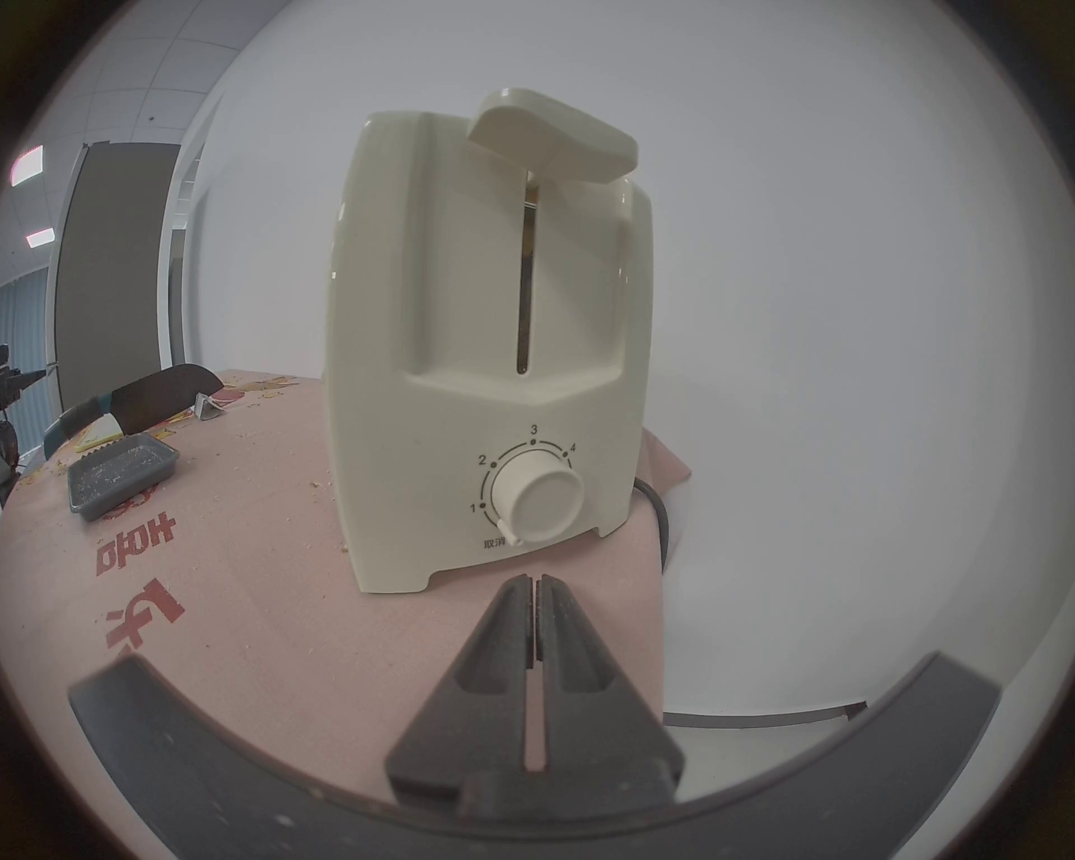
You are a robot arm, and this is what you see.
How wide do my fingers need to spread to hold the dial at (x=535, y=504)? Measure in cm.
3.2

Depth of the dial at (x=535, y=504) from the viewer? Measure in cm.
9.1

